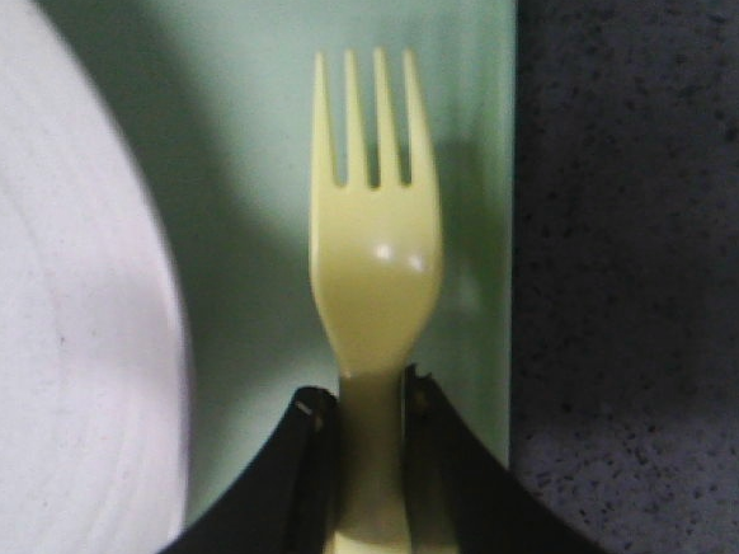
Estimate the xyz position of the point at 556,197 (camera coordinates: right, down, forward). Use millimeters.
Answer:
(41, -18, 139)

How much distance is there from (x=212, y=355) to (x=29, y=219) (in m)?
0.050

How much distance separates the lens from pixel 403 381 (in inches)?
4.41

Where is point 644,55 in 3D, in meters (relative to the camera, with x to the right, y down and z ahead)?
(0.058, -0.047, 0.133)

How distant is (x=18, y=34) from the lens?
113 millimetres

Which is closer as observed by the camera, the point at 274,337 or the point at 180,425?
the point at 180,425

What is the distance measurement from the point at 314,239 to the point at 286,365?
0.147 ft

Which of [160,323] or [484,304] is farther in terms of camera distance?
[484,304]

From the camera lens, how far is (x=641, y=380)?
0.148m

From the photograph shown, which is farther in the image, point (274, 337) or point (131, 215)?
point (274, 337)

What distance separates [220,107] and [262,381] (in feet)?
0.207

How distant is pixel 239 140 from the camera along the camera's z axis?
13.5 centimetres

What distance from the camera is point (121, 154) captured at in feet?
0.353

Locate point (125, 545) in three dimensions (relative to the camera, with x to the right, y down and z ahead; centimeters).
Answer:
(-5.4, 5.9, 13.9)

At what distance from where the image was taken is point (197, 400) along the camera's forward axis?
0.150 m

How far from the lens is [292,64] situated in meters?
0.131

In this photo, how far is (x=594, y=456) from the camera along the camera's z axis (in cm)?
15.3

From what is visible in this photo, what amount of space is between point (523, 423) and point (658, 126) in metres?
0.073

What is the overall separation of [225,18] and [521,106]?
0.214ft

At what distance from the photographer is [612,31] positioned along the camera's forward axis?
13.2 centimetres

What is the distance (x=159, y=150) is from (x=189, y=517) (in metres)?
0.090
